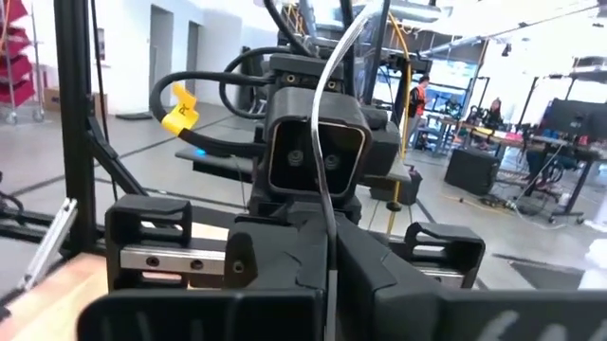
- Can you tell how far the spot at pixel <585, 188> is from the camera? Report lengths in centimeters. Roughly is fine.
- 391 cm from the camera.
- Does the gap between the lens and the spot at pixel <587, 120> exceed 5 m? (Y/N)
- N
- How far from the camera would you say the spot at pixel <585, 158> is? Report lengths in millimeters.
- 3511 mm.
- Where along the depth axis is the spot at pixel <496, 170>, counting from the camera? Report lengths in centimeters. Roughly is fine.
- It's roughly 410 cm from the lens.
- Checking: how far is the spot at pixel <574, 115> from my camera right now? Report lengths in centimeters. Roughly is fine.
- About 349 cm.
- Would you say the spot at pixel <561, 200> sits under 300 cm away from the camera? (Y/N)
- N
